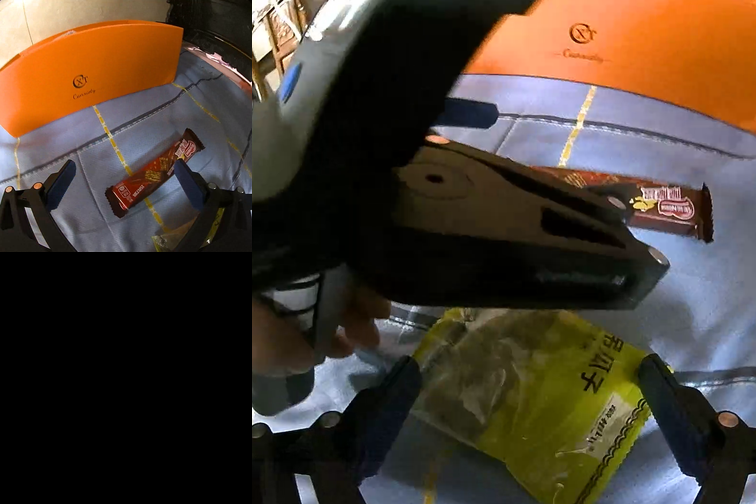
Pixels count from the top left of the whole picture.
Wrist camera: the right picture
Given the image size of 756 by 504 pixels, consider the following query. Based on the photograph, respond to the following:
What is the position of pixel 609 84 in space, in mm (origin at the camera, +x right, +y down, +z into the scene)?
(86, -146, 212)

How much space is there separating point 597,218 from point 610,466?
9.5 centimetres

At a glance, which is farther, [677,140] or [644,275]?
[677,140]

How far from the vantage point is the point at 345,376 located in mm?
140

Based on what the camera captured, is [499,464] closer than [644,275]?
No

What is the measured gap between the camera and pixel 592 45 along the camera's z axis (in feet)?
0.610

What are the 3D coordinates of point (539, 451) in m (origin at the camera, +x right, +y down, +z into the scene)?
(0.012, 0.078, 0.097)

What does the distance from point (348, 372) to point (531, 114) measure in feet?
0.708

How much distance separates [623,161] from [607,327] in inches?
4.25

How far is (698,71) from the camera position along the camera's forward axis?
6.15 inches

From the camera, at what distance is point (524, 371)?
112 mm

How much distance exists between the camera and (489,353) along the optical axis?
0.398 ft

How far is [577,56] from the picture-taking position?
0.201 m

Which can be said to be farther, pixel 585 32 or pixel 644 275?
pixel 585 32

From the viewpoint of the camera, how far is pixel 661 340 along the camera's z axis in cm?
11.8

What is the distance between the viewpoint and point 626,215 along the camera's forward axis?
0.316 feet

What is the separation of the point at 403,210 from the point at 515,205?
0.027 m
